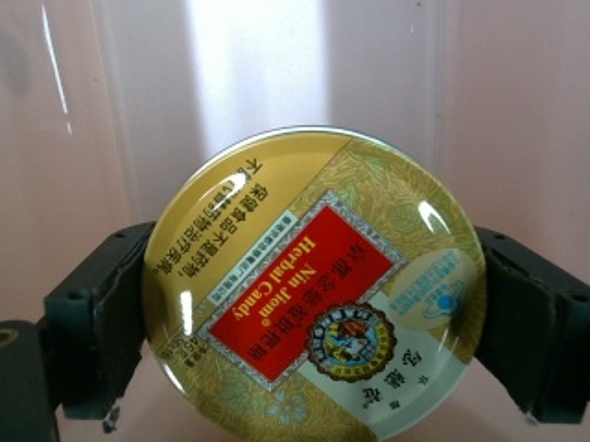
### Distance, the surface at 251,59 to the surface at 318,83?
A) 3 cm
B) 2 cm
A

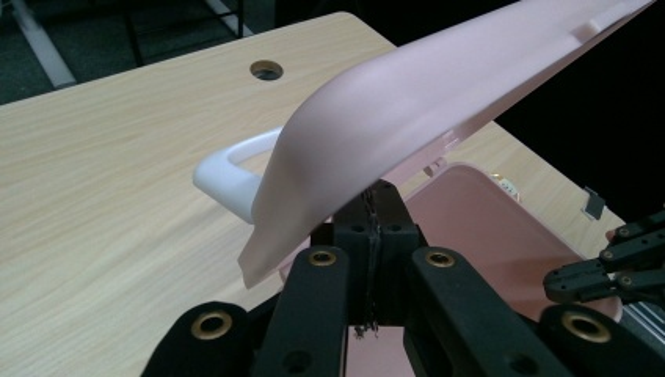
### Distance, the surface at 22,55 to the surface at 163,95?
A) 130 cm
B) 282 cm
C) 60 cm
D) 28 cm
A

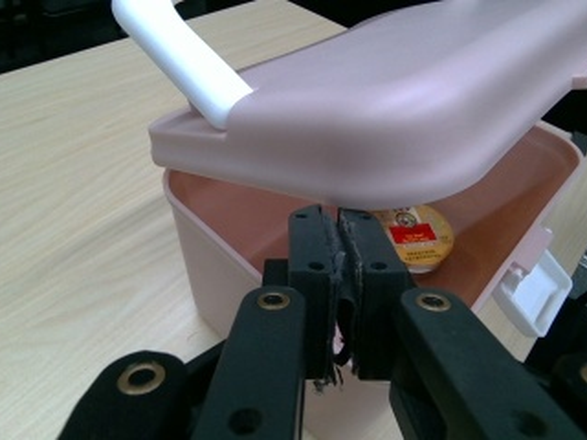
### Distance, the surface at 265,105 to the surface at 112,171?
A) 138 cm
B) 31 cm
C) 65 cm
B

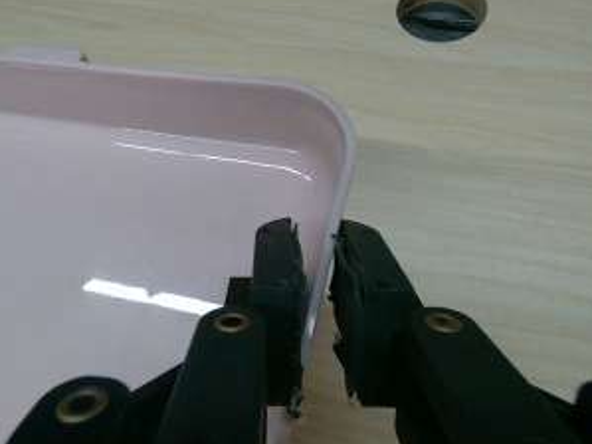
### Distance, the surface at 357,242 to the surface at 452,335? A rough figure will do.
3 cm

